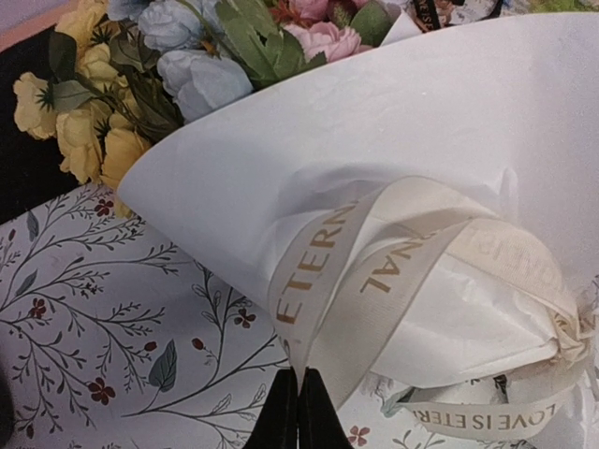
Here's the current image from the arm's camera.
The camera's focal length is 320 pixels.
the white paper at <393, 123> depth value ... 5.4 inches
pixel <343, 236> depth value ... 4.5 inches
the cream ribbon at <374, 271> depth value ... 4.3 inches
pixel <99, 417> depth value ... 5.9 inches
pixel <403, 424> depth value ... 6.6 inches
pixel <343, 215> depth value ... 4.8 inches
